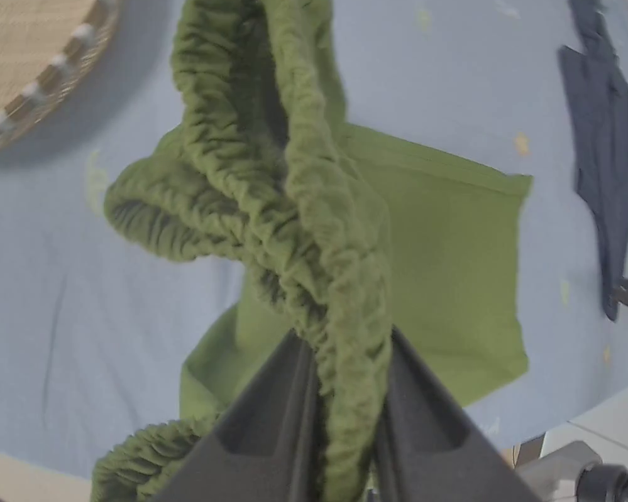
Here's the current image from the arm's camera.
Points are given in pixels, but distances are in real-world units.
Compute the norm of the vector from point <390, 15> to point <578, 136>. About 40 cm, straight-line.
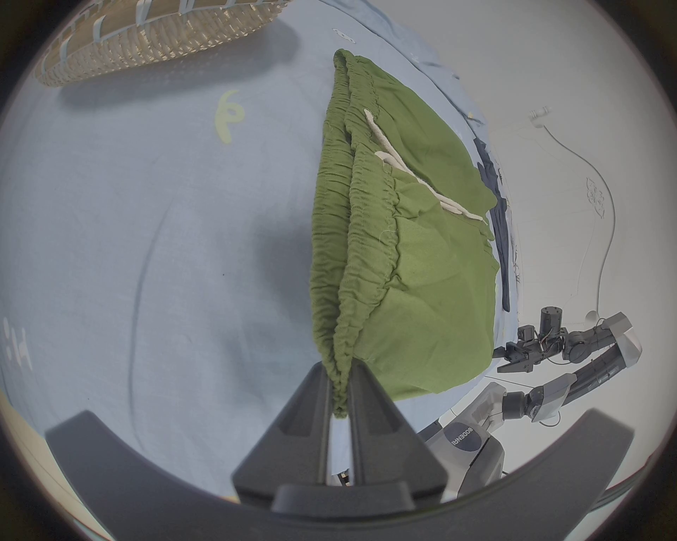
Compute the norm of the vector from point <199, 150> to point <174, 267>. About 7 cm, straight-line.
